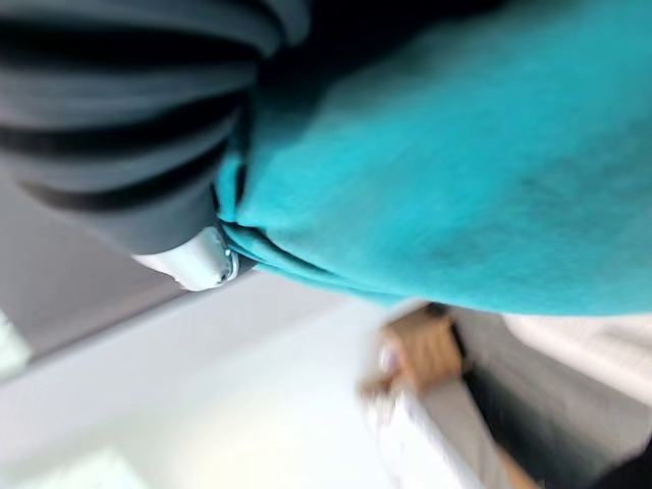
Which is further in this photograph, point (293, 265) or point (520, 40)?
point (293, 265)

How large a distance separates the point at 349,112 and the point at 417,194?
21mm

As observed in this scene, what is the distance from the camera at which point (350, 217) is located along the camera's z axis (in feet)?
0.24

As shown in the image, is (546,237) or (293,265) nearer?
(546,237)

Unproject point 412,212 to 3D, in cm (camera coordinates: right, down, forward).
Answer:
(2.0, -1.0, 6.7)

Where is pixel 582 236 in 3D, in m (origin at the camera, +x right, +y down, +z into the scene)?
(0.051, -0.004, 0.059)

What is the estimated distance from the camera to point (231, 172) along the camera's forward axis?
0.252ft

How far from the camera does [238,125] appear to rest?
7.0 centimetres

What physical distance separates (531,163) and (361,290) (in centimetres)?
5.4

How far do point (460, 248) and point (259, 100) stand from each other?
0.05 m

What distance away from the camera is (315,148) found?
0.07 metres

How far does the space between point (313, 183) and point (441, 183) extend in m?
0.03

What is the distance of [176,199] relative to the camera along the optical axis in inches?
2.78

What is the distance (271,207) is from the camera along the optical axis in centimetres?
7.9

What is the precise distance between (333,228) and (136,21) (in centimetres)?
5.2

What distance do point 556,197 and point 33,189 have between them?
103 millimetres

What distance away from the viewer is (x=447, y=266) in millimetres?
71

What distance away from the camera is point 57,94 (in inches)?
1.85

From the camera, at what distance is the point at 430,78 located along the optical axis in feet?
0.18

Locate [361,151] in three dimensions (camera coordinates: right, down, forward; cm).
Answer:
(0.9, -2.2, 6.3)
